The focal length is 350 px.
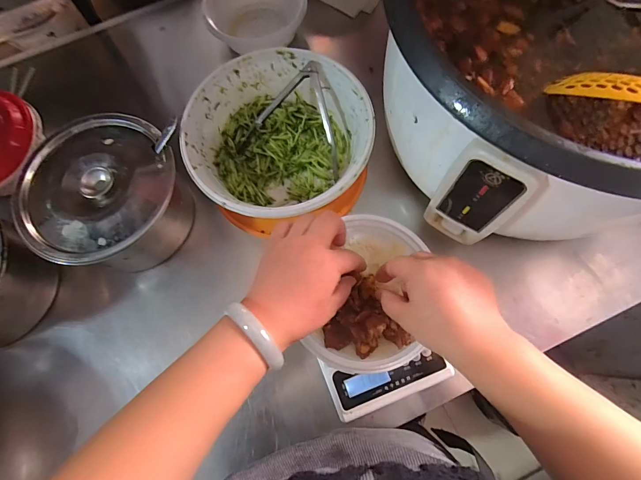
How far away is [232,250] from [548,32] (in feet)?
1.620

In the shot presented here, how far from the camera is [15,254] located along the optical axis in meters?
0.421

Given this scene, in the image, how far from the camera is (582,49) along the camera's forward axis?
37.0cm

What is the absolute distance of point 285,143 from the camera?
52.9 cm

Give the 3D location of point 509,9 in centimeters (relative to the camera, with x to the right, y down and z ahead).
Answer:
(20.9, -25.5, 38.9)

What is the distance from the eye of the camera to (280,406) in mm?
445

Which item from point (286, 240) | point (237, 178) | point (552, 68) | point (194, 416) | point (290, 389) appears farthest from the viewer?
point (237, 178)

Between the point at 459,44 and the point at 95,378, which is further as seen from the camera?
the point at 95,378

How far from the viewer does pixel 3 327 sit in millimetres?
437

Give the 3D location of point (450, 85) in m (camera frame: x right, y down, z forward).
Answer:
(0.106, -0.126, 0.285)

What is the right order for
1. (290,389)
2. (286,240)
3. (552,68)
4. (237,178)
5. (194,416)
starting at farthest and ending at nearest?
(237,178) > (290,389) > (552,68) > (286,240) > (194,416)

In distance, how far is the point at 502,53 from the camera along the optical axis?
371 millimetres

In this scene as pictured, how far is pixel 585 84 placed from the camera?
33.4cm

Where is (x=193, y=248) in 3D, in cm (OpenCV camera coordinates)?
(-19.3, 1.2, 53.3)

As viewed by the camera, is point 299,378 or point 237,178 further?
point 237,178

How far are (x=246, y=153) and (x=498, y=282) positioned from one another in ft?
1.308

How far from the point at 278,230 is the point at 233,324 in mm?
96

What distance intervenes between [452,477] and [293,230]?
0.216m

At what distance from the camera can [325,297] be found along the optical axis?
0.299 meters

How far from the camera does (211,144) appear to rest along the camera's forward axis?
1.626 feet

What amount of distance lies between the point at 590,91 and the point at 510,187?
12.5 cm

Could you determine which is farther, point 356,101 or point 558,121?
point 356,101

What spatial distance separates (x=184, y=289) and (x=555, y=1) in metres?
0.578
